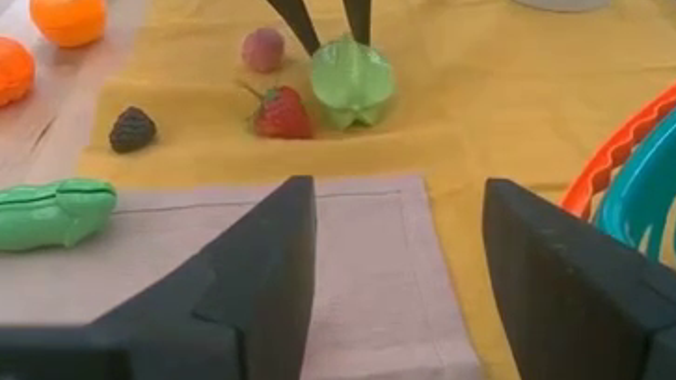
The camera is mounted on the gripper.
Splitting the image with a vertical line between the fruit near (x=282, y=116) and the green vegetable near (x=27, y=217), is the green vegetable near (x=27, y=217) in the left or right part?
left

If I put my fingers on the left side of the green vegetable near (x=27, y=217), from the camera's view, are they between the green vegetable near (x=27, y=217) and the fruit near (x=282, y=116)?
no

